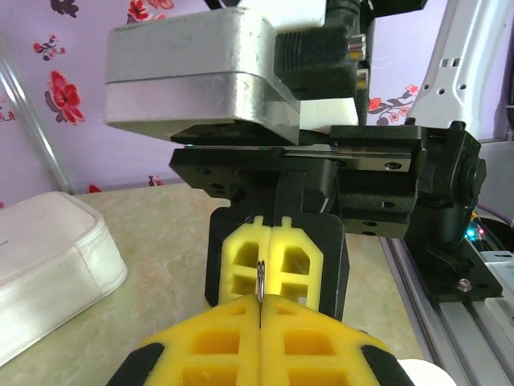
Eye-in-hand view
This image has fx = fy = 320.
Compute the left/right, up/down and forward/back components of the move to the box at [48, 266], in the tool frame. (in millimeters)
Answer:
It's 241mm to the left, 173mm down and 195mm forward in the gripper's frame.
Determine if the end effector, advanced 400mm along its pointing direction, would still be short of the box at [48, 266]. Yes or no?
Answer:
No
